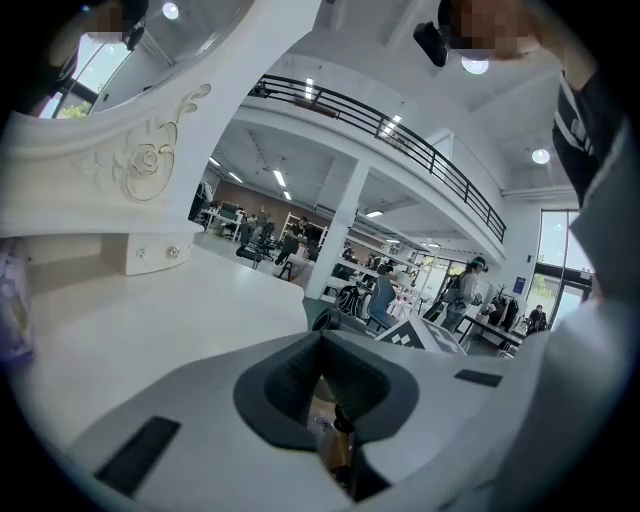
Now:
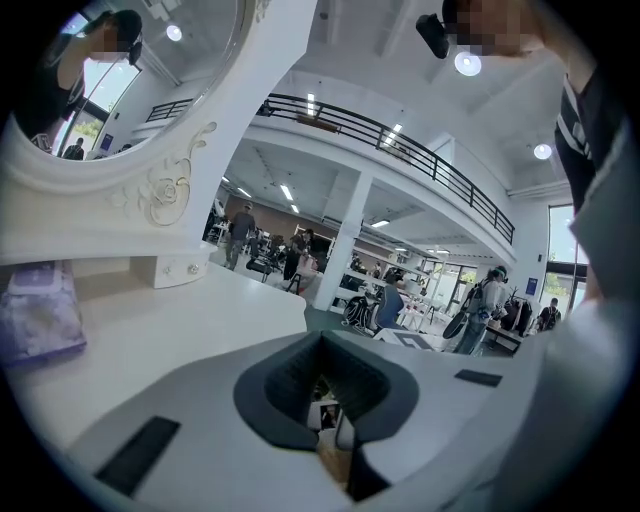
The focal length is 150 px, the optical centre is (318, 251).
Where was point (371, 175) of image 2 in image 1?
[368, 164]
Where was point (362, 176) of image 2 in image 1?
[359, 164]
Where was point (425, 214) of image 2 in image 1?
[420, 207]
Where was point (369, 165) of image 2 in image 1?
[367, 154]
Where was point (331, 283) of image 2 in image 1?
[323, 272]
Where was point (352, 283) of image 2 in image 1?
[343, 272]
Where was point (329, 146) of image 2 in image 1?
[326, 131]
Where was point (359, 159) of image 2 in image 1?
[357, 147]
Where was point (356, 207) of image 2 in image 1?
[351, 196]
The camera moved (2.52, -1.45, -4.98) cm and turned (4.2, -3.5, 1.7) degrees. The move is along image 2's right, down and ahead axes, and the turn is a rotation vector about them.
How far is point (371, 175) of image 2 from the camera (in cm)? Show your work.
In image 1: (368, 164)
Lens distortion: too large to triangulate
Depth by eye ≈ 220.4 cm
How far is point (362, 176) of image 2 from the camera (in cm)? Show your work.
In image 1: (359, 164)
Lens distortion: too large to triangulate
Depth by eye ≈ 220.0 cm
